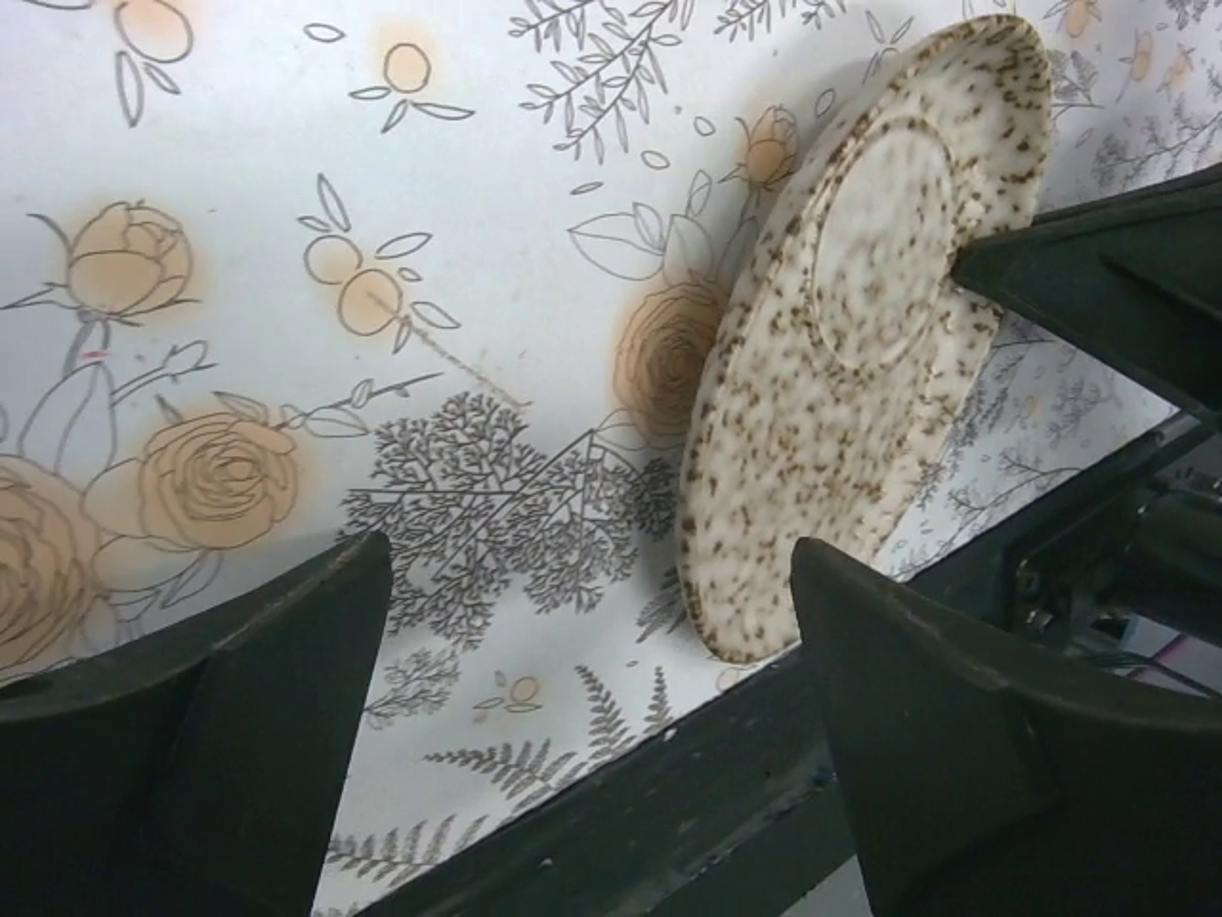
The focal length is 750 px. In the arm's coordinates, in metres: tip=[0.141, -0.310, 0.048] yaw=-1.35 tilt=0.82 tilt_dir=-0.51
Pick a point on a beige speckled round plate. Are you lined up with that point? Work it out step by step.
Beige speckled round plate: pixel (846, 358)
Where the gripper would land if it went straight down: (516, 512)
Error right in the image ≈ 0.093 m
Error up in the image ≈ 0.030 m
Image right, in the arm's axes = (cos(yaw), sin(yaw)) = (cos(-1.35), sin(-1.35)) = (0.219, -0.976)
Image up, in the arm's axes = (-sin(yaw), cos(yaw)) = (0.976, 0.219)
Move = error right * image right + error up * image up = 0.093 * (0.219, -0.976) + 0.030 * (0.976, 0.219) = (0.050, -0.084) m
New position = tip + move = (0.141, -0.310) + (0.050, -0.084) = (0.191, -0.394) m
Distance to move = sqrt(0.050^2 + (-0.084)^2) = 0.098 m
Lined up (within 0.02 m)? 0.098 >= 0.02, so no
